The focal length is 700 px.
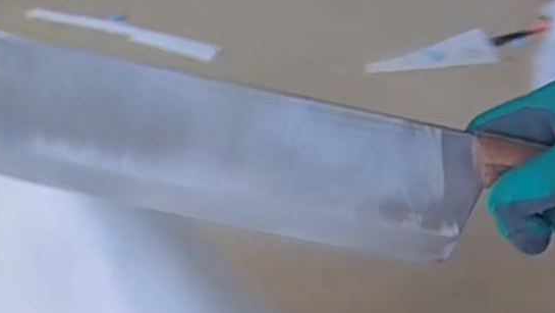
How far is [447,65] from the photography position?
1.92 m

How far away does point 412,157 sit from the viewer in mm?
418

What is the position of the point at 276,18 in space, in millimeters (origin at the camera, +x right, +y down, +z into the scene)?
(-3, -439, 2224)

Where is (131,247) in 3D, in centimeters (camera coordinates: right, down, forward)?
(-12.3, 7.6, 59.8)

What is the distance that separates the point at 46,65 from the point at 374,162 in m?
0.20

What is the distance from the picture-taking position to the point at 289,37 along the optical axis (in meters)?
2.20

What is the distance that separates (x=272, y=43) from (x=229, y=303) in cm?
168.0

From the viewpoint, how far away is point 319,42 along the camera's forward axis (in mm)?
2215

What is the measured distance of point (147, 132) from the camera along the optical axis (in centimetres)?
41.7

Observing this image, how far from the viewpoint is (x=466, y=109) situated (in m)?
1.92

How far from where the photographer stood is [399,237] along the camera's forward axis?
45.3 centimetres

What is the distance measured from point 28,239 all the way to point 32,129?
0.19m

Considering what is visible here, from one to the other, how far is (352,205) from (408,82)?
1.54 meters

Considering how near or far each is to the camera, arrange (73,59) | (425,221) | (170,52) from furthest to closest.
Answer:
(170,52) → (425,221) → (73,59)

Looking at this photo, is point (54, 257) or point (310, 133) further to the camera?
point (54, 257)

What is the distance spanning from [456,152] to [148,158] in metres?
0.19

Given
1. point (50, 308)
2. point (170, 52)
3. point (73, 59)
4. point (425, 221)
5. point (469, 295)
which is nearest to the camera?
point (73, 59)

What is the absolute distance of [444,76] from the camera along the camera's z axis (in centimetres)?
192.3

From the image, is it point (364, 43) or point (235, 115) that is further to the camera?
point (364, 43)

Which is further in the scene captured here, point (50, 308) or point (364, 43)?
point (364, 43)

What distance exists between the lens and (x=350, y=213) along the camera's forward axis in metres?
0.45

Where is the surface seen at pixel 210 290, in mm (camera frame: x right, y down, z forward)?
(-57, 114, 605)

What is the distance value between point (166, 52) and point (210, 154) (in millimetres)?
1643
